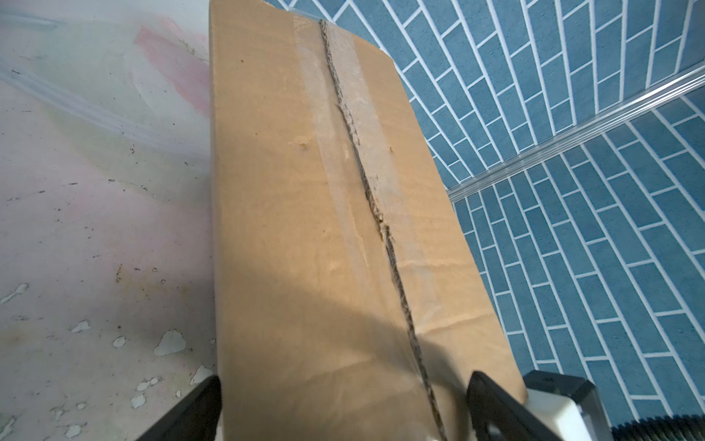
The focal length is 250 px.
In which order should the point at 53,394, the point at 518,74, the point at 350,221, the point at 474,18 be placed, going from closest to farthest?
the point at 350,221
the point at 53,394
the point at 474,18
the point at 518,74

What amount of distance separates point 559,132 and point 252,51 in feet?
2.711

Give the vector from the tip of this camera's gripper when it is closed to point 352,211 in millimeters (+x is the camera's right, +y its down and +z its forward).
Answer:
(5, -63, 15)

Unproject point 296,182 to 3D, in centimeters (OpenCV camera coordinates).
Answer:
(-2.0, -2.3, 10.4)

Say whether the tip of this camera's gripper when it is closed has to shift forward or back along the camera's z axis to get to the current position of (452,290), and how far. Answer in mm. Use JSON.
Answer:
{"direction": "forward", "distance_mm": 22}

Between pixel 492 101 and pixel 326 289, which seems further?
pixel 492 101

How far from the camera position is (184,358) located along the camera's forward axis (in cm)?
20.2

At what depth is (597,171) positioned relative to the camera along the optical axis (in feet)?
1.940

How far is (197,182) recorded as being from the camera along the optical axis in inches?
10.21

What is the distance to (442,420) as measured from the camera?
0.089 m

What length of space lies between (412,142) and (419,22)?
16.90 inches

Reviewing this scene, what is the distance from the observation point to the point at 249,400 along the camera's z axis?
0.070 metres

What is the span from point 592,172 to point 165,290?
0.871 meters

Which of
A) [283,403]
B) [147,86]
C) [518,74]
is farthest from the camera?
[518,74]

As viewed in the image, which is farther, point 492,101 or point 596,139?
point 596,139

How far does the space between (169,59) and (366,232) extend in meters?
0.333

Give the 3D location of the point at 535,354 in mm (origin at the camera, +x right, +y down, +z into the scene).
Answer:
(442, 242, 566)

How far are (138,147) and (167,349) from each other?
0.173 meters

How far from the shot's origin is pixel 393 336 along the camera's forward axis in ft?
0.310

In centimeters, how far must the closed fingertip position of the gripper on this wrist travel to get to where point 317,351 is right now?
2.2

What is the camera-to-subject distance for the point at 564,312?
553mm

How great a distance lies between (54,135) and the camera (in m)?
0.190

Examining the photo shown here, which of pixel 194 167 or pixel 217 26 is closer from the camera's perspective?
pixel 217 26

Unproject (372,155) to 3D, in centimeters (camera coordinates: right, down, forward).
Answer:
(1.6, -4.2, 13.0)

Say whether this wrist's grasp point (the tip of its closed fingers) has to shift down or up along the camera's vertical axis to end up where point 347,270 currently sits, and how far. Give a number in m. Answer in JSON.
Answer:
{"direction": "up", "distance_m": 0.040}

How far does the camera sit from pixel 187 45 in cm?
30.8

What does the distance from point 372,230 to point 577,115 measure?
80.0 cm
